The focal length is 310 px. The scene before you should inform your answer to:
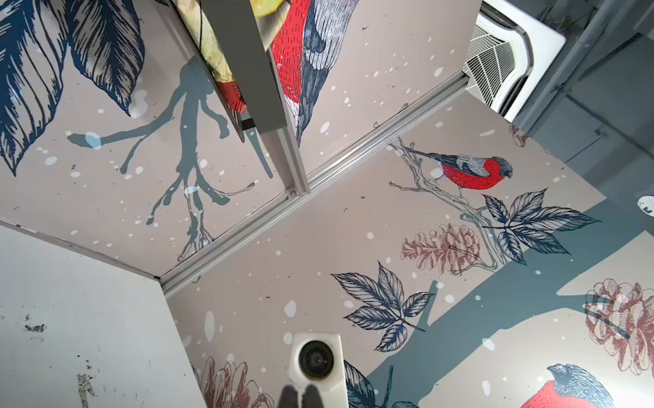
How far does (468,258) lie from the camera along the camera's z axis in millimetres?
705

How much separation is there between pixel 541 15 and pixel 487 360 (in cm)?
202.2

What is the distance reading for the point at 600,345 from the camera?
62.0 centimetres

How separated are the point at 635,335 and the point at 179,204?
0.910 meters

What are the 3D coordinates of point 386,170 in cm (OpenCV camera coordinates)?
(15.1, -7.8, 82.1)

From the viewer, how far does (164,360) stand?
1.737 feet

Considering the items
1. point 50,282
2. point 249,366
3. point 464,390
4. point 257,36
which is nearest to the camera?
point 257,36

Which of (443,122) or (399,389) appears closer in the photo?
(399,389)

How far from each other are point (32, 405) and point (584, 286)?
0.902 metres

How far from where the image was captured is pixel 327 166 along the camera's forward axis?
2.673 feet

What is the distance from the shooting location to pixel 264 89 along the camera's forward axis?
31.7 centimetres

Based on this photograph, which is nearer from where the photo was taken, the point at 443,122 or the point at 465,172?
the point at 465,172

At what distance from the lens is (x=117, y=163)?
0.461 m

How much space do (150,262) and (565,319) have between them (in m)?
0.882

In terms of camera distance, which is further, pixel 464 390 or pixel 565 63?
pixel 565 63

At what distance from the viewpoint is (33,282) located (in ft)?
1.169

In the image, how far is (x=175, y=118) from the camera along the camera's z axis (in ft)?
1.549

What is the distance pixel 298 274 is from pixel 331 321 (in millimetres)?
129

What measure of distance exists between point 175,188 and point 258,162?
0.179 metres

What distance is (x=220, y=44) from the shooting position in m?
0.262

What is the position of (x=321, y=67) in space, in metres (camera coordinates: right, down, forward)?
(-0.014, -0.236, 0.586)

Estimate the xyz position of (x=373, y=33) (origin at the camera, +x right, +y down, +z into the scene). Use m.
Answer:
(0.085, -0.300, 0.612)

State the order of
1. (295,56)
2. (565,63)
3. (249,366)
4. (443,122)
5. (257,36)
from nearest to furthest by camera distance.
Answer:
1. (257,36)
2. (295,56)
3. (249,366)
4. (443,122)
5. (565,63)
